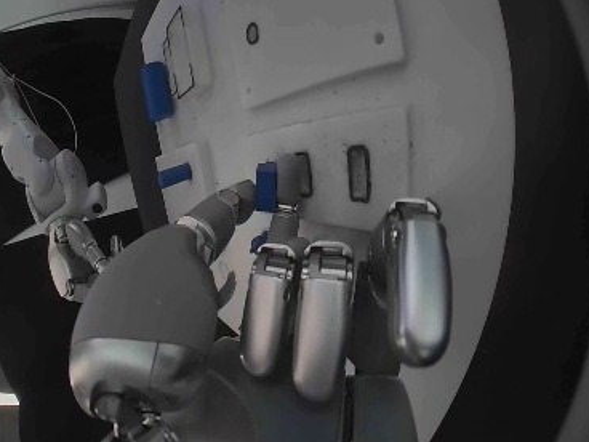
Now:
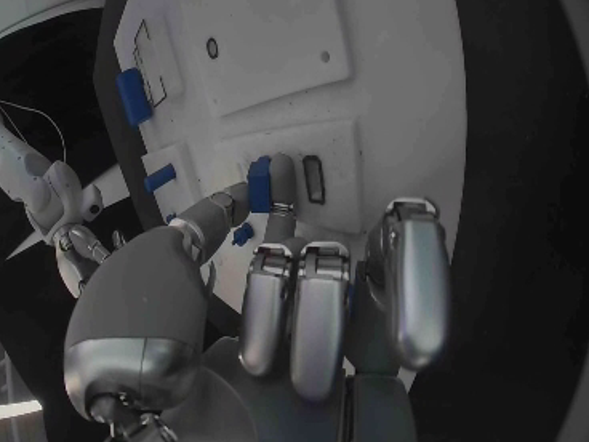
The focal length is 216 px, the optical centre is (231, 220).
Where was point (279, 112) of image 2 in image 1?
[320, 102]
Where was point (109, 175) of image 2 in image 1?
[118, 183]
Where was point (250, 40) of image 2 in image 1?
[297, 23]
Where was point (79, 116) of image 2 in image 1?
[95, 119]
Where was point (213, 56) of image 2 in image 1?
[252, 42]
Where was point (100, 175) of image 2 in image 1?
[108, 181]
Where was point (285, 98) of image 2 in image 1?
[329, 86]
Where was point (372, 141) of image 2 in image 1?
[423, 132]
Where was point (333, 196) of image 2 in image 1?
[380, 190]
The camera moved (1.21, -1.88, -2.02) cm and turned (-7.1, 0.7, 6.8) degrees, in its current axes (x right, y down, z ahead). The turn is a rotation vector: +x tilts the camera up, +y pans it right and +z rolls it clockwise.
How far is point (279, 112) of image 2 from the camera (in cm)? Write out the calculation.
Same point in image 1: (320, 102)
Lens distortion: too large to triangulate
Depth: about 11.9 cm
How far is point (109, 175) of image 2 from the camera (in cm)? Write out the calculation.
Same point in image 1: (118, 183)
Lens distortion: too large to triangulate
Depth: about 134.5 cm
